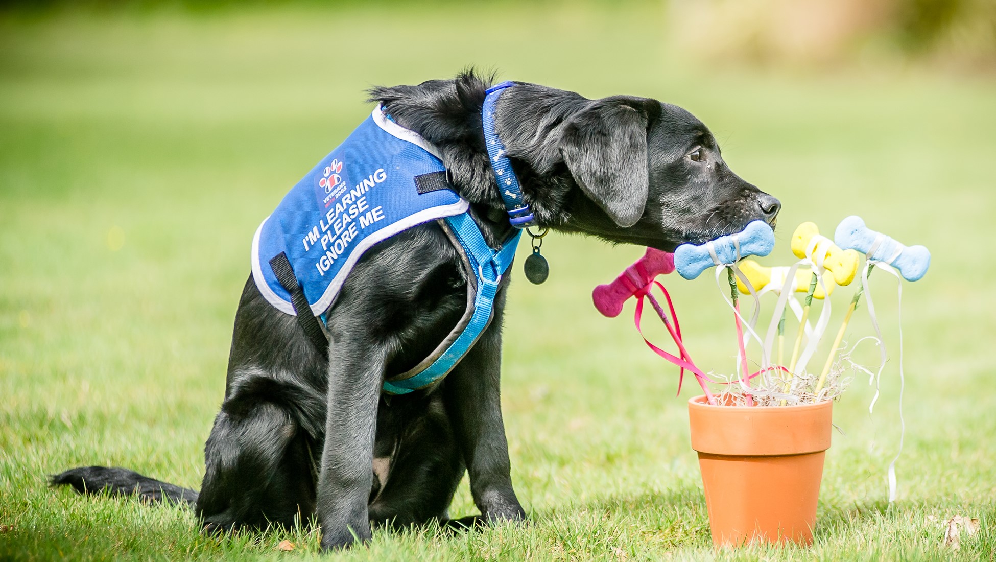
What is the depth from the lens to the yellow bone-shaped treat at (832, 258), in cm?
539.1
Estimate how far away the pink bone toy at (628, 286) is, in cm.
604.7
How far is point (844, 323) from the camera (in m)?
5.473
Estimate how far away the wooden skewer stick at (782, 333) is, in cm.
564.5
